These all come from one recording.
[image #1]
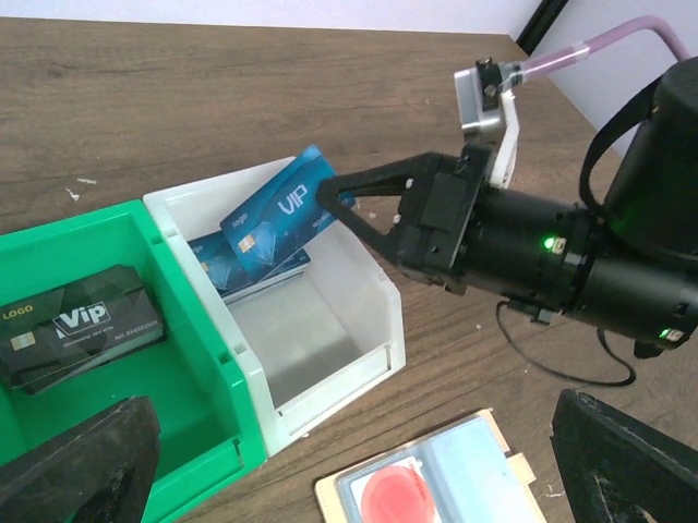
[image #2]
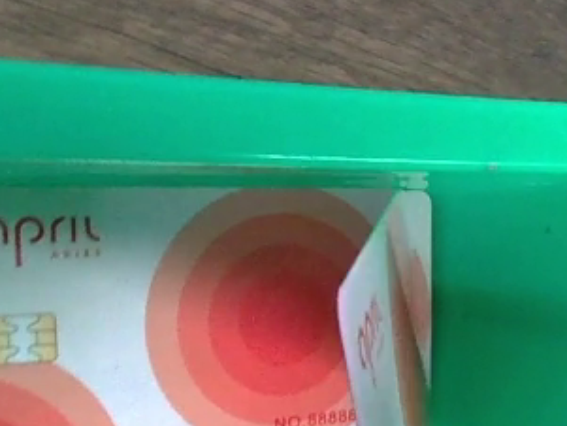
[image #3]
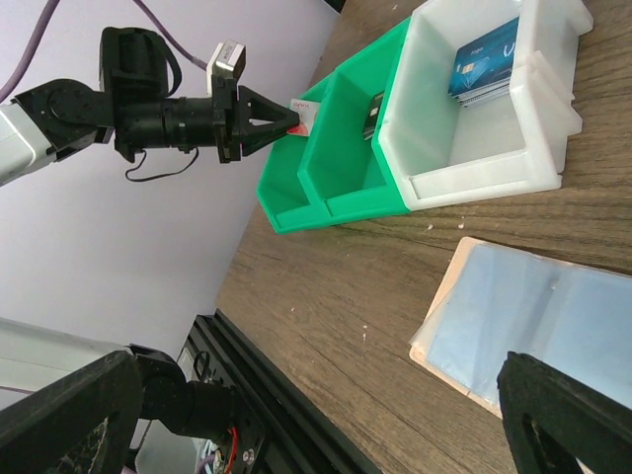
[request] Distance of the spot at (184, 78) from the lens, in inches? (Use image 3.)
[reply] 28.0 inches
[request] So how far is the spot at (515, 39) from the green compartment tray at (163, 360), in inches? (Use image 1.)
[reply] 33.3 inches
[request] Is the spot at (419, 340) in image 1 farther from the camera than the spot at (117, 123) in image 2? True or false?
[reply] true
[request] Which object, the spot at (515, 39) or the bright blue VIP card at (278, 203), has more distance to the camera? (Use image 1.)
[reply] the spot at (515, 39)
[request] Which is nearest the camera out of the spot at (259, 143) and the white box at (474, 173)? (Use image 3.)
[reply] the white box at (474, 173)
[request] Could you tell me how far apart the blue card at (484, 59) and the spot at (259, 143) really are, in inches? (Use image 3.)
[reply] 10.0 inches
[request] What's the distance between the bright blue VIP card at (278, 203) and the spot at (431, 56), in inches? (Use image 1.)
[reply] 20.1 inches
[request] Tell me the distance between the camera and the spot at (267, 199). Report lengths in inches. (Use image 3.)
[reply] 20.3 inches
